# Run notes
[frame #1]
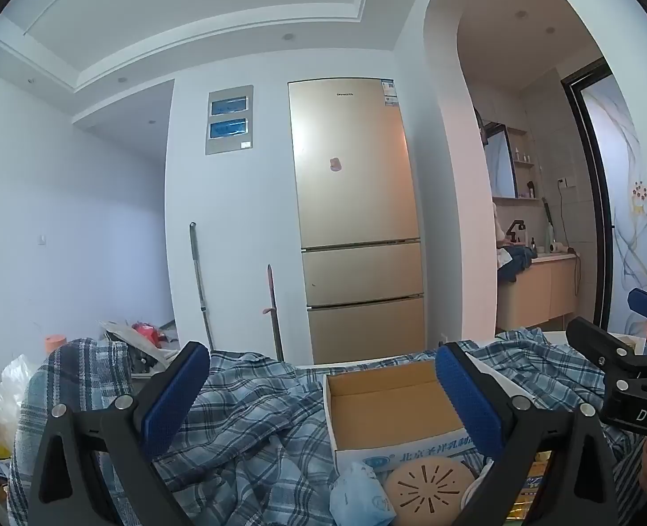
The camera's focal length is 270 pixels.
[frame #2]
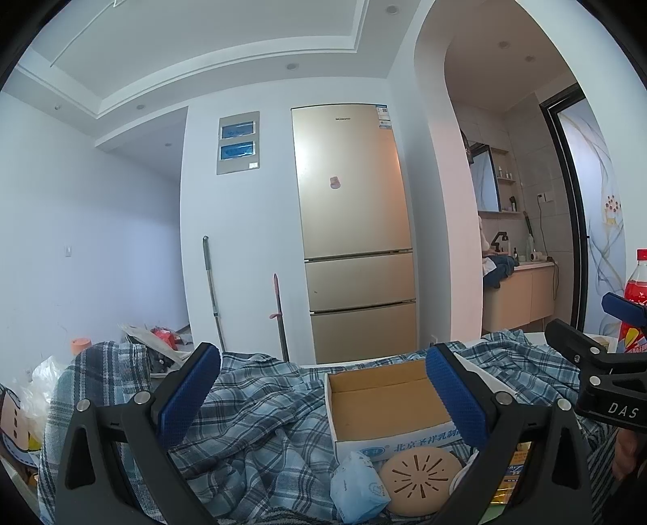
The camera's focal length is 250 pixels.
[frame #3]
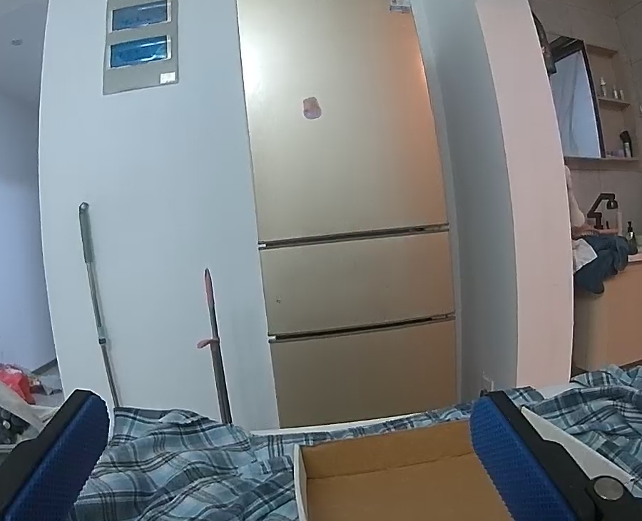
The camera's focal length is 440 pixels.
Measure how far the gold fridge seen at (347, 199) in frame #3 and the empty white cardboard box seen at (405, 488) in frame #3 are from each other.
0.88 m
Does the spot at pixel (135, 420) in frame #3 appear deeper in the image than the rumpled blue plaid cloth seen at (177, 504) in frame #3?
yes
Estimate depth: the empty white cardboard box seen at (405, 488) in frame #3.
0.35 m
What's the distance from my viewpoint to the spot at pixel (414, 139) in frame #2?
1.42 m
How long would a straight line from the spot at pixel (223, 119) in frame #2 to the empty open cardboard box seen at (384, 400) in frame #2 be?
2.06 m
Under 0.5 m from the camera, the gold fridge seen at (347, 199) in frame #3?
no
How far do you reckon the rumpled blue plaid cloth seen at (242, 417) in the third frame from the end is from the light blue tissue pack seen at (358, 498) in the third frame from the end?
0.20 m
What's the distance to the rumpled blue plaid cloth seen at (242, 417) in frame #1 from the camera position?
0.30 m
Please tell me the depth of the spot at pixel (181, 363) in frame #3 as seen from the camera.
1.62 m
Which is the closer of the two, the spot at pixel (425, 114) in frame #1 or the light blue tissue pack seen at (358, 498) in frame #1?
the light blue tissue pack seen at (358, 498) in frame #1
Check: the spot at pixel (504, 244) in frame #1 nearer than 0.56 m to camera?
no
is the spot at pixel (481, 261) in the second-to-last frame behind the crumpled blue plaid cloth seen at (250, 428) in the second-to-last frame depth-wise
yes
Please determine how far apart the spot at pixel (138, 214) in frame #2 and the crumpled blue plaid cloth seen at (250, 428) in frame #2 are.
3.28 m
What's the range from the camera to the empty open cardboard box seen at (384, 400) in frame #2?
0.34 m
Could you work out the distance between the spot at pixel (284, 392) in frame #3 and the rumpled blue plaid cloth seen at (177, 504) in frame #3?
0.86 m
